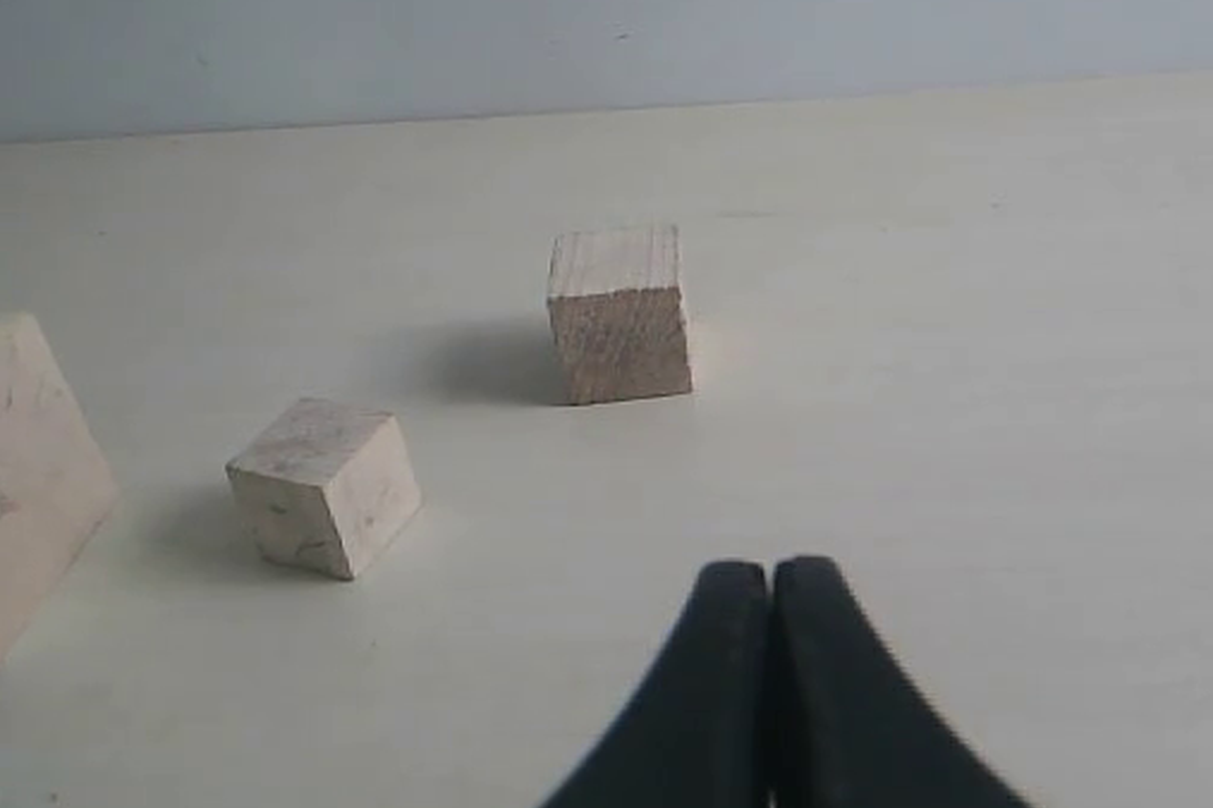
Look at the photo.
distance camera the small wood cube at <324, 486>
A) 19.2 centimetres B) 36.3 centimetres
B
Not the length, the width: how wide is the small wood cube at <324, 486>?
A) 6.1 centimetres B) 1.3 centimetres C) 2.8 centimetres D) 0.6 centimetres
A
